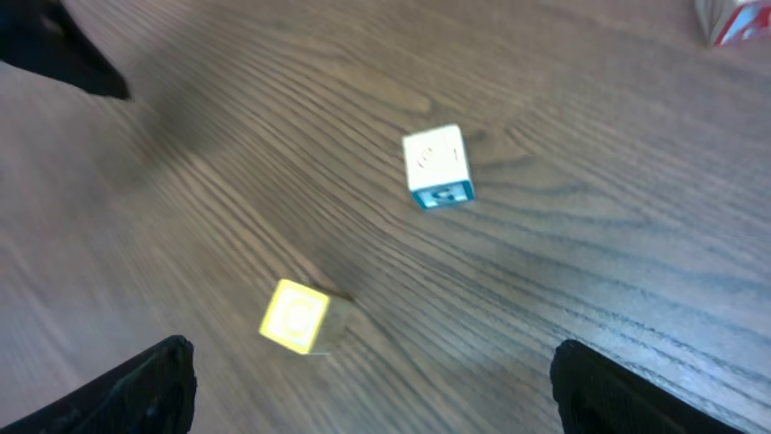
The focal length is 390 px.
Prompt: After rotating the photo 90 degrees clockwise, is the yellow cube at column 295, row 316 higher or lower than the white-and-blue cube at column 436, row 166?
Response: higher

Prompt: Would choosing the white-and-blue cube at column 436, row 166 be an error if the request was for whichever of the white-and-blue cube at column 436, row 166 and the yellow cube at column 295, row 316 is further left in the image?
Response: yes

Prompt: Sweeping upward from the bottom border of the picture, would the yellow cube at column 295, row 316 be reached after the white-and-blue cube at column 436, row 166?
Response: no

